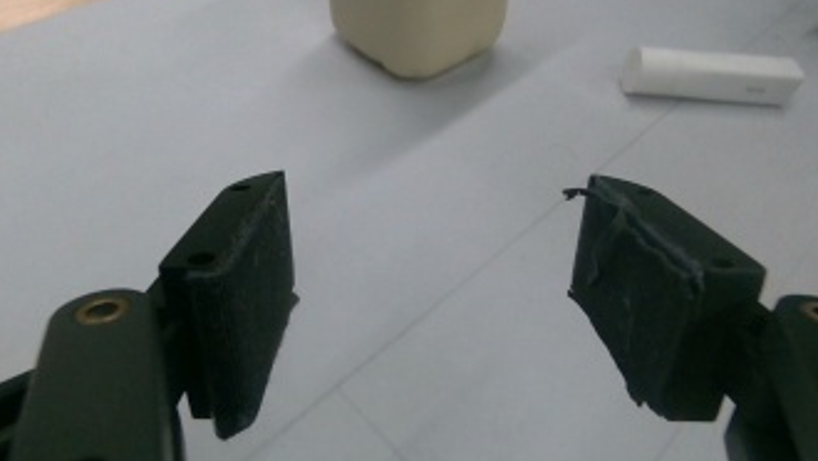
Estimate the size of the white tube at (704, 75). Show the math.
Physical size: about 9.2 cm
Endpoints: (624, 69), (799, 83)
Apparent size = sqrt((799 - 624)^2 + (83 - 69)^2) = 176 px
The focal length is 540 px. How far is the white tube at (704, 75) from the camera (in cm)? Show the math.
Distance = focal length * physical size / apparent size = 540 * 9.2 / 176 = 28.2 cm
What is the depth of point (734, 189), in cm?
25.7
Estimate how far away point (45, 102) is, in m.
0.274
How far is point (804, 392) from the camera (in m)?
0.063
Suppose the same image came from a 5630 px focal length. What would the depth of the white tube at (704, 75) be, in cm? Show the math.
Distance = focal length * physical size / apparent size = 5630 * 9.2 / 176 = 294.3 cm
